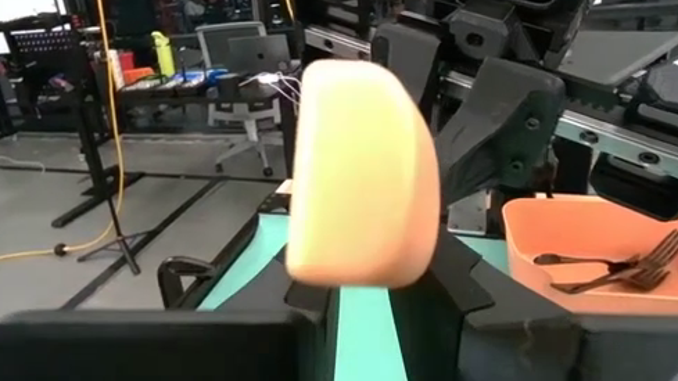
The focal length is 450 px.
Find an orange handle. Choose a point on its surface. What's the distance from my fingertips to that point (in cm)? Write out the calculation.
Where the fingertips would meet: at (358, 219), depth ≈ 11.0 cm
Orange handle: at (357, 261), depth ≈ 6.3 cm
Forward = object depth - fingertip depth = 6.3 - 11.0 = -4.7 cm
Right of the fingertips ≈ -0.5 cm
Down from the fingertips ≈ -0.2 cm
Total distance = √(forward² + right² + down²) = √((-4.7)² + (-0.5)² + (-0.2)²) = 4.7 cm
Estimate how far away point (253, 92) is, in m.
2.100
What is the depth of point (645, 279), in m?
0.495
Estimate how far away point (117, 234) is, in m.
2.210
